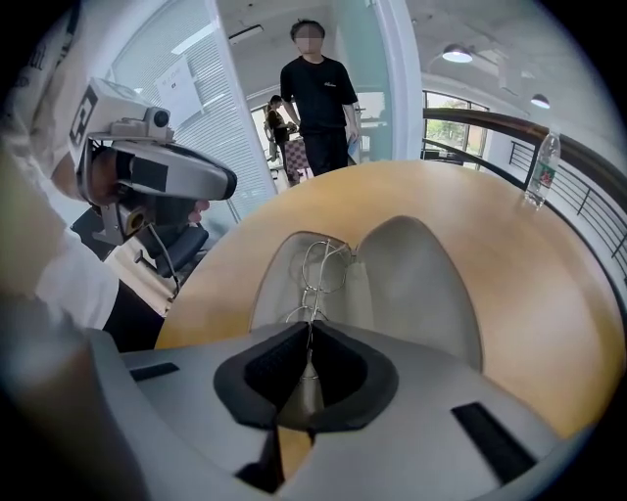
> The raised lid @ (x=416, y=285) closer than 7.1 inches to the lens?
Yes
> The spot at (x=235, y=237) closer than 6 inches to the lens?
No
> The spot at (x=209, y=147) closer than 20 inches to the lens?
No
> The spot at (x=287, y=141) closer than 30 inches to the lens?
No
